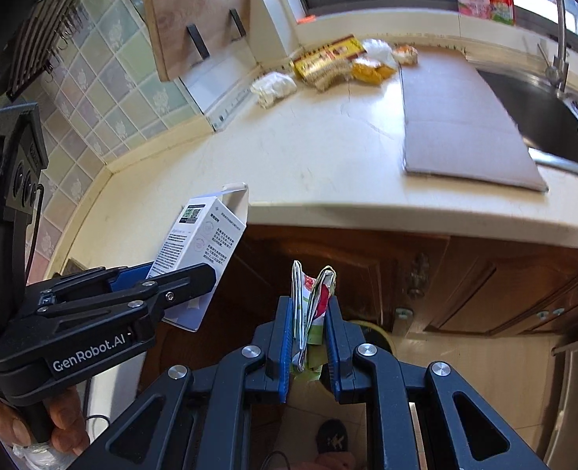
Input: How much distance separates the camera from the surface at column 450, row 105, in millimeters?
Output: The depth is 238 mm.
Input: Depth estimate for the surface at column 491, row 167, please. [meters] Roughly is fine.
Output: I'd say 0.17 m.
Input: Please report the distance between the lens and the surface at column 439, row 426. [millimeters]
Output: That's 40 mm.
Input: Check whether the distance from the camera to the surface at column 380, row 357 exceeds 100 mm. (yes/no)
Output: no
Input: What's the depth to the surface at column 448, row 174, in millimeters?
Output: Maybe 187 mm.
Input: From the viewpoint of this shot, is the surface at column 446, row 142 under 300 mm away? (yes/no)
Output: yes
